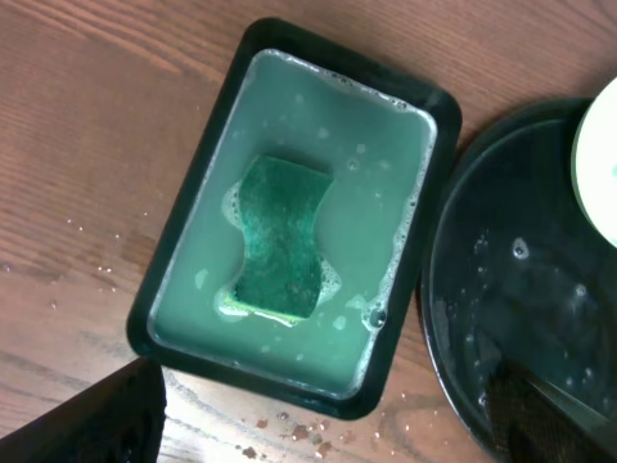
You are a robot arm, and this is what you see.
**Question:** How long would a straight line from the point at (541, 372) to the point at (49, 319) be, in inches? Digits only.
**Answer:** 16.1

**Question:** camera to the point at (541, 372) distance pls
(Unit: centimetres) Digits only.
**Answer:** 36.4

